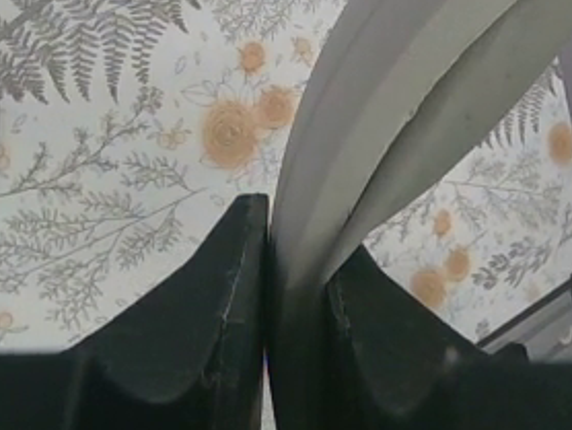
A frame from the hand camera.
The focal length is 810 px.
[INFO] viewer distance to the spot at (241, 21) (centimeters): 54
[INFO] depth at the spot at (527, 48) (centimeters): 10
[INFO] the spot at (114, 155) distance to camera (centimeters): 49
[INFO] camera-to-spot at (381, 326) distance (centimeters): 9
[INFO] distance between the spot at (519, 159) and the spot at (381, 326) (centimeters): 66
[INFO] sensor-to-spot at (342, 266) distance (centimeters): 11
